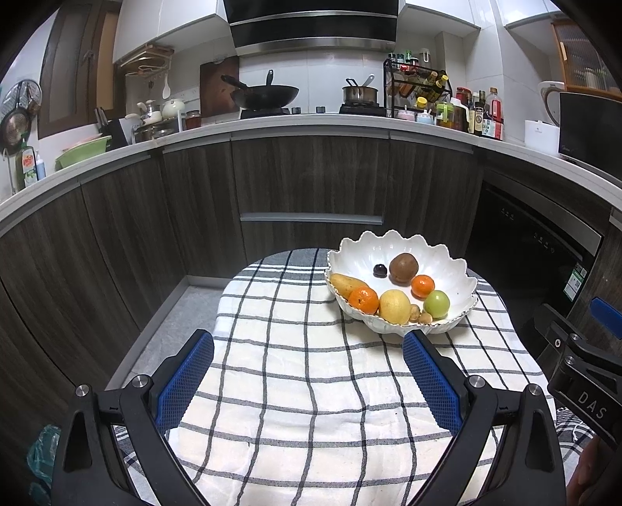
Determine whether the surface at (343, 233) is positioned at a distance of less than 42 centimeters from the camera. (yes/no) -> no
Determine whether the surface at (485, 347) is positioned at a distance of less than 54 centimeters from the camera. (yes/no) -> yes
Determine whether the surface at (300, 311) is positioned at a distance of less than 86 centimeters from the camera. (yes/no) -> yes
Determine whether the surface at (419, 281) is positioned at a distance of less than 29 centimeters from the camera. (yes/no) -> no
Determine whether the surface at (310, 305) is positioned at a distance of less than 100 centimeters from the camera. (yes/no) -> yes
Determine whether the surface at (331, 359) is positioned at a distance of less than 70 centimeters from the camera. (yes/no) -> yes
